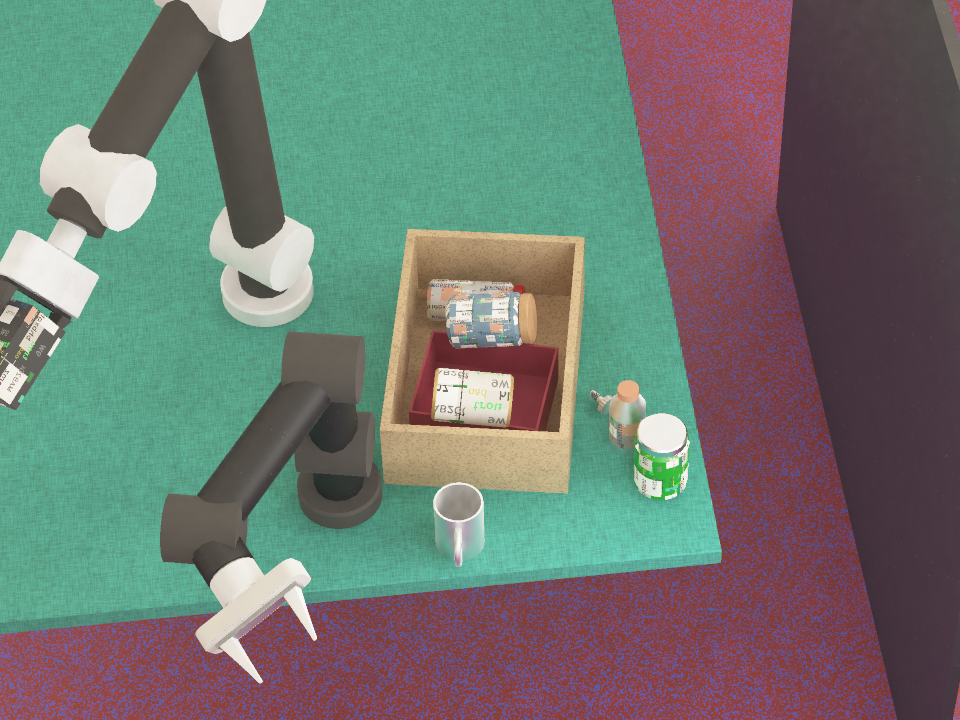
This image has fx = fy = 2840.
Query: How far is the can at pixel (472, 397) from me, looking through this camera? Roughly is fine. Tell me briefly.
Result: Looks like 3.9 m.
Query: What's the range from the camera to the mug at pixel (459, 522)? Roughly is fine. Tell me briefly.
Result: About 3.8 m from the camera.
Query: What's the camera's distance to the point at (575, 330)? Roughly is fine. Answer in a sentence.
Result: It's roughly 4.0 m from the lens.
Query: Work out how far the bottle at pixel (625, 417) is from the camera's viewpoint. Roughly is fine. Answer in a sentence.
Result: That's 4.0 m.
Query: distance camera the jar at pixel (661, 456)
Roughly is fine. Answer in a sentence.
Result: It's about 3.9 m away.
